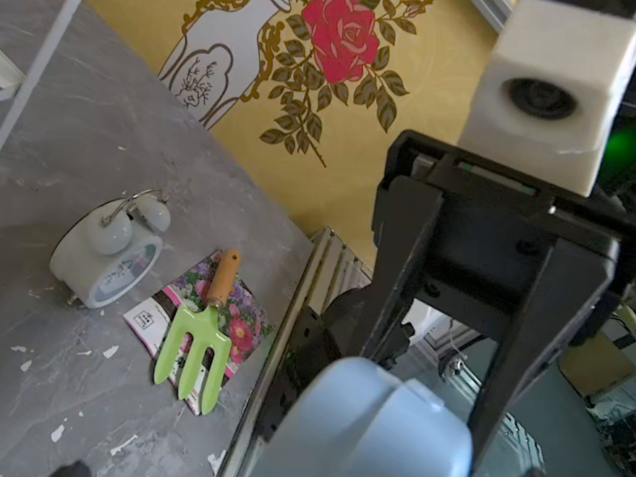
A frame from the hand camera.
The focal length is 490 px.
Q: Camera-wise, the surface at (300, 180) or the surface at (22, 198), which is closer? Tell me briefly.
A: The surface at (22, 198), it seems.
Q: Can you tell how far the surface at (69, 416) is from the camera? Tell me briefly.
A: Roughly 364 millimetres.
Q: Depth reading at the surface at (278, 355)? Tell me briefly.
A: 570 millimetres, roughly.
Q: Find the real distance, not the image one, between the surface at (300, 180) and the surface at (238, 236). Tell me briefly.
A: Around 208 millimetres.
Q: Checking: how far is the surface at (238, 236) from my camera right now? Tell me briefly.
A: Close to 647 millimetres.
Q: Does the surface at (405, 124) sit beyond the 500 millimetres mark from the camera? (Y/N)
A: Y
Q: What's the straight distance from the surface at (22, 198) over to the surface at (69, 416)? Tell me briefly.
A: Somewhere around 197 millimetres.
Q: The surface at (278, 355) and the surface at (405, 124): distance? Tell me briefly.
A: About 386 millimetres, straight-line.
